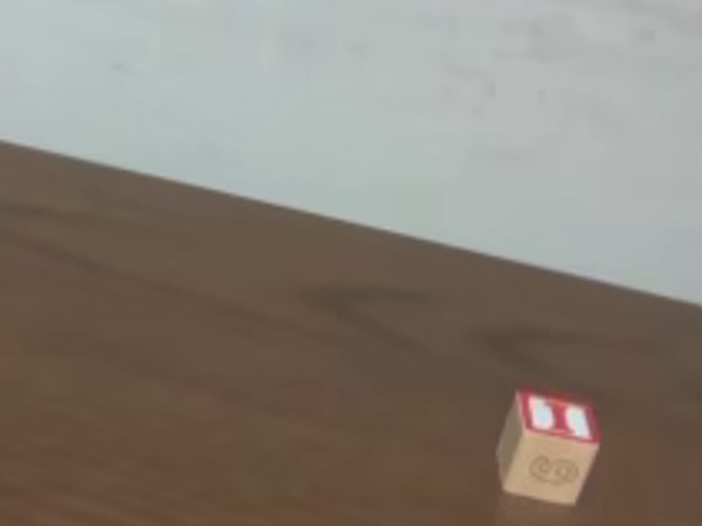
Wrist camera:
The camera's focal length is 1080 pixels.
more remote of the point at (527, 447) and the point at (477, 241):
the point at (477, 241)
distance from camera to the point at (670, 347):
572 mm
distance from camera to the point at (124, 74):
625 mm
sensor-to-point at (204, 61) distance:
617 mm
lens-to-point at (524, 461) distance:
422 mm
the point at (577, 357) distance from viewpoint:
542 mm
